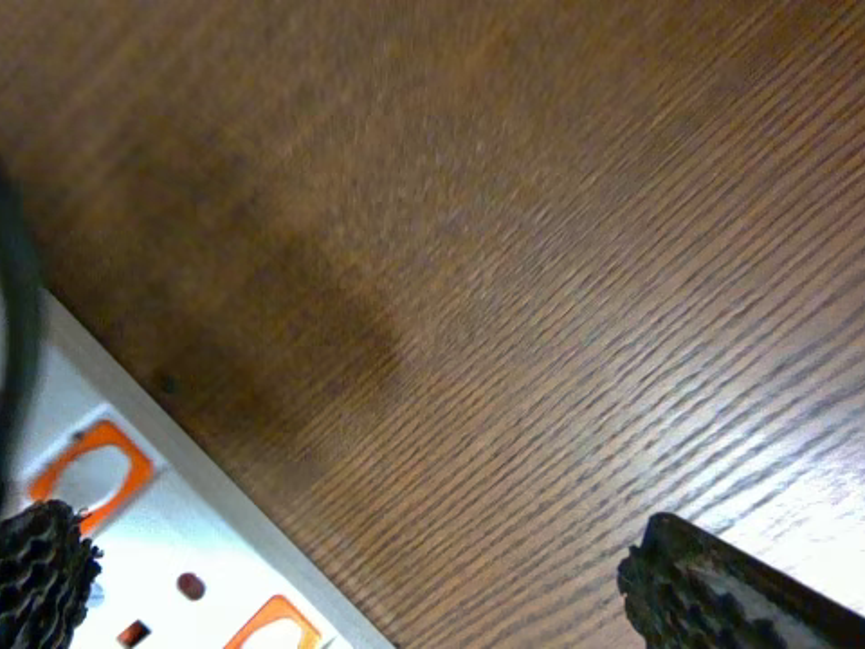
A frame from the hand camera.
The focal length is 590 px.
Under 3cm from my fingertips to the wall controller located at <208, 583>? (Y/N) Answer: N
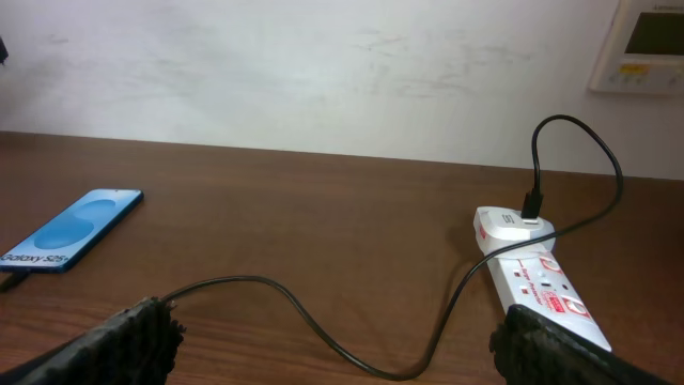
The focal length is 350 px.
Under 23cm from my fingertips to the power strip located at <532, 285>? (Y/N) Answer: N
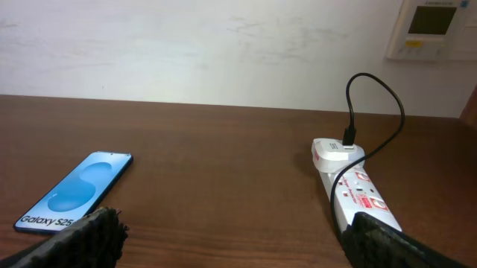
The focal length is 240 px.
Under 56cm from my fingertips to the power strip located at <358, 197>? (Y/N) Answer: Y
